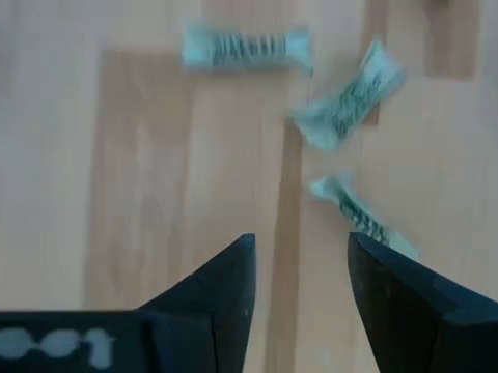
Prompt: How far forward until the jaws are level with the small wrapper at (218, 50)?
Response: 6.6 cm along the approach axis.

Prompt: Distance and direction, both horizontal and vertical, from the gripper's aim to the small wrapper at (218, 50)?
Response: 3.6 cm to the left and 6.3 cm up to line up with the small wrapper at (218, 50).

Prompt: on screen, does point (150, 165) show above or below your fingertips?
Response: Point (150, 165) appears above the fingertips in the image.

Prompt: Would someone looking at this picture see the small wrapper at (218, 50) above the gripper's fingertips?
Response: Yes.

